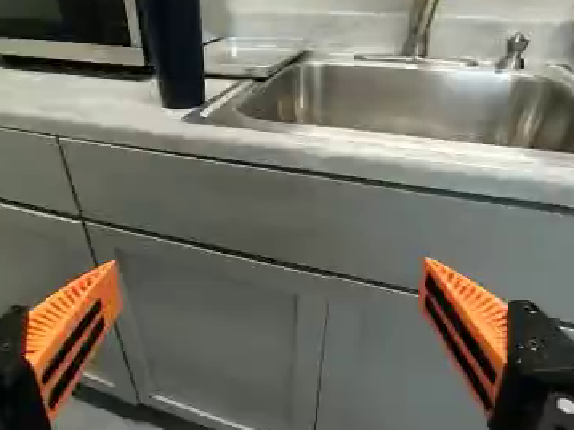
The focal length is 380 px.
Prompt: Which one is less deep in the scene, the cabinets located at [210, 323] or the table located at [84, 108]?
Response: The table is nearer.

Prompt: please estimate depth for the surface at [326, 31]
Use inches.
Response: 37.4 inches from the camera.

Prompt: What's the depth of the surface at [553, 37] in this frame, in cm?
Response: Close to 83.5 centimeters.

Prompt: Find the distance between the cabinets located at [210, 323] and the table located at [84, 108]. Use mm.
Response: Estimated: 442 millimeters.

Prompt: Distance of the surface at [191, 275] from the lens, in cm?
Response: The surface at [191, 275] sits about 66.8 centimeters away.

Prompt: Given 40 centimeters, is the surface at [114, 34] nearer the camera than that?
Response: No

